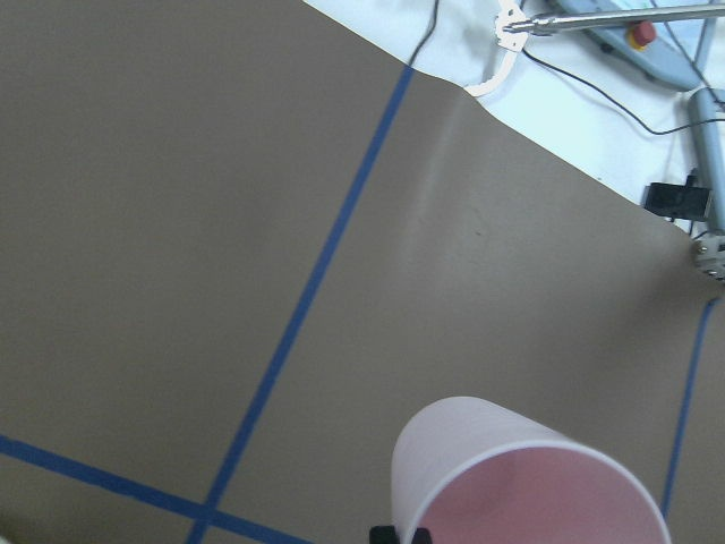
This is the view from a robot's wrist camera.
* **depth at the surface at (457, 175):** 0.471m
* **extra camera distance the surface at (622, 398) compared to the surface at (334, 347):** 0.087m
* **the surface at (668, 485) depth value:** 0.496m
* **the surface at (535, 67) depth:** 0.664m
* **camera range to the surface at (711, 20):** 0.755m
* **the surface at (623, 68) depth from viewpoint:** 0.716m
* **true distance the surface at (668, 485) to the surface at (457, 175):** 0.355m
